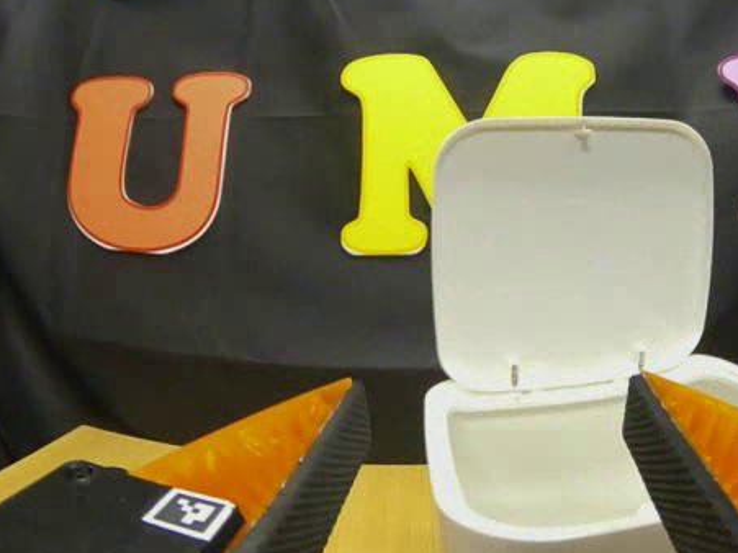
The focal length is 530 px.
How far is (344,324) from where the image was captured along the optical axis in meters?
0.639

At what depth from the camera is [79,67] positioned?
65.3cm

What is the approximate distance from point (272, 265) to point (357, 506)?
0.342 m

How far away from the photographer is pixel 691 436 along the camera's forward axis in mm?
105

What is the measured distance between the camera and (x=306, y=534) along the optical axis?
104 millimetres

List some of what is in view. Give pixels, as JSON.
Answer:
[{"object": "bin", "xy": [591, 483]}]

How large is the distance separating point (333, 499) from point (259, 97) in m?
0.616

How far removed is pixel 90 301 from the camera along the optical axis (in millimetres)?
673

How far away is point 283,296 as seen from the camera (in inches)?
25.39

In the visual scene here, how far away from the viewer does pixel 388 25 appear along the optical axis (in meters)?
0.609

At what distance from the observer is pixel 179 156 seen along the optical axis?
65.1 centimetres

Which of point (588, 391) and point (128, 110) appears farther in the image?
point (128, 110)

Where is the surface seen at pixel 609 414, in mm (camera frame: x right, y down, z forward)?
(147, 110, 306)

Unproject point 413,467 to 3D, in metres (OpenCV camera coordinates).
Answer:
(0.043, 0.292, 0.661)

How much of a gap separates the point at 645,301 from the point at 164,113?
0.633 metres

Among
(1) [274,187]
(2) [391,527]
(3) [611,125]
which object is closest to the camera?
(3) [611,125]

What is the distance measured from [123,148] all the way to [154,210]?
0.110 m

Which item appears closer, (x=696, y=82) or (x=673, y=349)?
(x=673, y=349)
